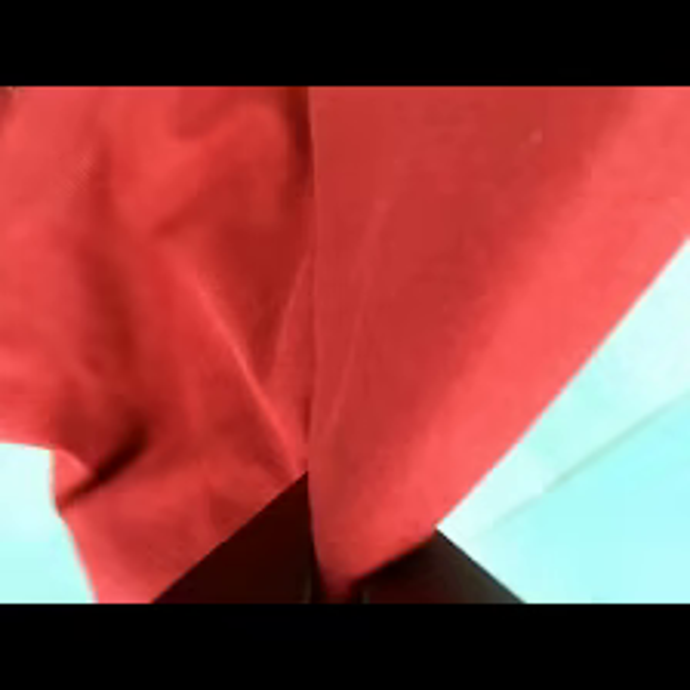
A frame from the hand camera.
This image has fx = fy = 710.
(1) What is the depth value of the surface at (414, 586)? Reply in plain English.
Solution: In camera coordinates, the surface at (414, 586) has a depth of 10.8 centimeters.
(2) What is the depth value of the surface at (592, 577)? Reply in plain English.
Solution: In camera coordinates, the surface at (592, 577) has a depth of 49.5 centimeters.
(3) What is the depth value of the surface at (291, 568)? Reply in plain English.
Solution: In camera coordinates, the surface at (291, 568) has a depth of 12.0 centimeters.
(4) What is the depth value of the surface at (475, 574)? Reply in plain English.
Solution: In camera coordinates, the surface at (475, 574) has a depth of 10.8 centimeters.
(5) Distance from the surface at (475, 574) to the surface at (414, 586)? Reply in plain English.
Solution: The distance of the surface at (414, 586) from the surface at (475, 574) is about 1.0 centimeters.
